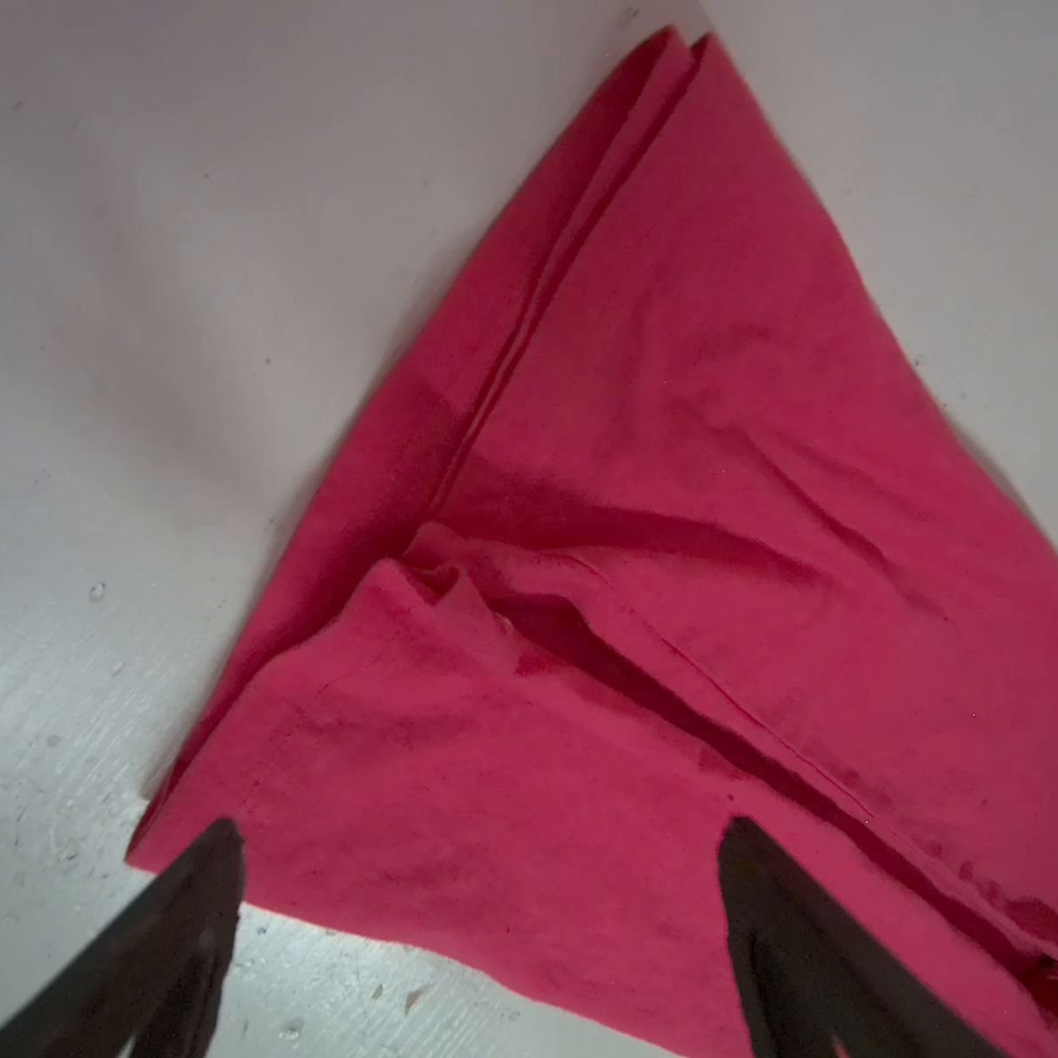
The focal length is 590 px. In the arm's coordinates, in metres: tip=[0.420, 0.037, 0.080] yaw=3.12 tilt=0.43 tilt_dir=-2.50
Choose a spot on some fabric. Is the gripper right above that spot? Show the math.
Fabric: pixel (660, 589)
Going straight down, the gripper lands at: (388, 683)
Error right in the picture ≈ 0.076 m
Error up in the picture ≈ 0.017 m
Picture right, in the arm's axes = (cos(yaw), sin(yaw)) = (cos(3.12), sin(3.12)) = (-1.000, 0.022)
Picture up, in the arm's axes = (-sin(yaw), cos(yaw)) = (-0.022, -1.000)
Move = error right × picture right + error up × picture up = 0.076 × (-1.000, 0.022) + 0.017 × (-0.022, -1.000) = (-0.076, -0.015) m
Goal = tip + move = (0.420, 0.037) + (-0.076, -0.015) = (0.344, 0.022) m
Distance to move = √((-0.076)² + (-0.015)²) = 0.077 m
Lined up (within 0.02 m)? 0.077 ≥ 0.02, so no
